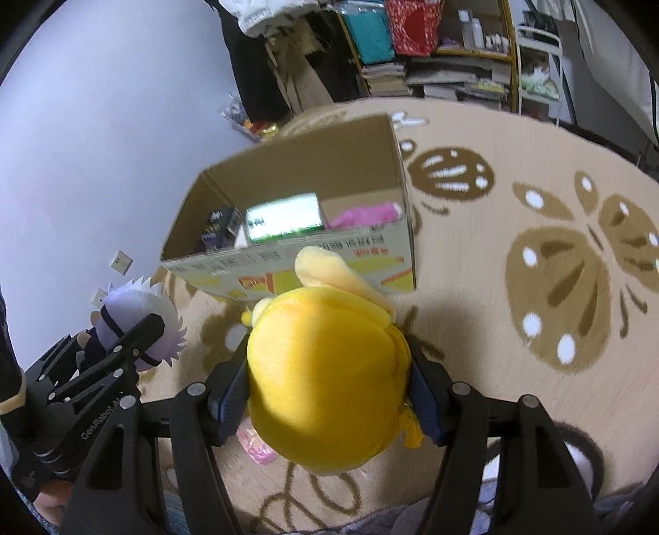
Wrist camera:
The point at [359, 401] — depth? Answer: 3.2 inches.
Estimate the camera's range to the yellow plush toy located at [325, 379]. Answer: 3.2 inches.
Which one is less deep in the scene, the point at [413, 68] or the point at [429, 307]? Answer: The point at [429, 307].
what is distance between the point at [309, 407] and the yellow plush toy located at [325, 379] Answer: 0.5 inches.
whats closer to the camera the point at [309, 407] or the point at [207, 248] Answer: The point at [309, 407].
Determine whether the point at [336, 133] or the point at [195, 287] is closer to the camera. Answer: The point at [336, 133].
